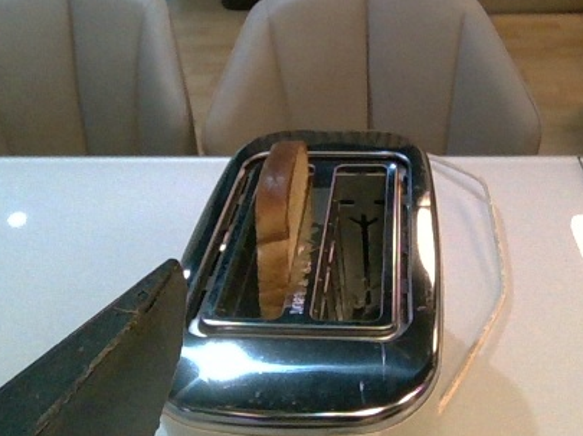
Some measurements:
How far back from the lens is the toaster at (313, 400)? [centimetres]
26.5 cm, roughly.

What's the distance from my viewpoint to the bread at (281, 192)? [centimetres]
Depth: 33.5 cm.

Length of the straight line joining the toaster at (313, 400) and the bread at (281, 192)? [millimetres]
Best guess: 119 mm.

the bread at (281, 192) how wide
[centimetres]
Around 2.5 cm across.

